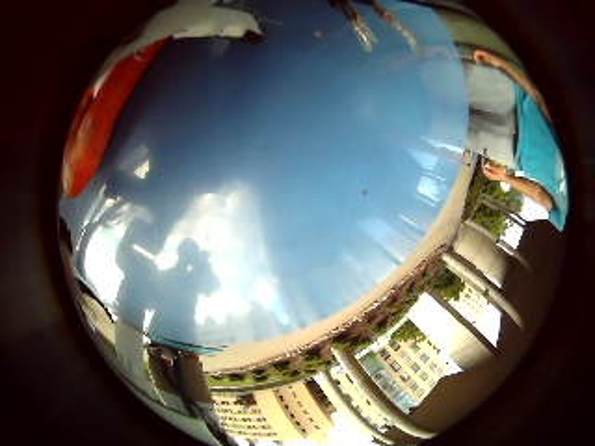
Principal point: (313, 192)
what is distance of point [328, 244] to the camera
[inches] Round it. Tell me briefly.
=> Looking through the camera, point [328, 244] is about 5 inches away.
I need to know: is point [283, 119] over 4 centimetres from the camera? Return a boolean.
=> True
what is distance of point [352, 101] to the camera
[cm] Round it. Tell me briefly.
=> Point [352, 101] has a depth from the camera of 8 centimetres.
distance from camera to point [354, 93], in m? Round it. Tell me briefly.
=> Measured from the camera, point [354, 93] is 0.08 metres away.
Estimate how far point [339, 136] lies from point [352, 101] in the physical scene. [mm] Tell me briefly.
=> As the crow flies, point [352, 101] to point [339, 136] is 27 millimetres.
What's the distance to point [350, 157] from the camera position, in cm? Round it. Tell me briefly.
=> The camera sees point [350, 157] at a depth of 10 centimetres.
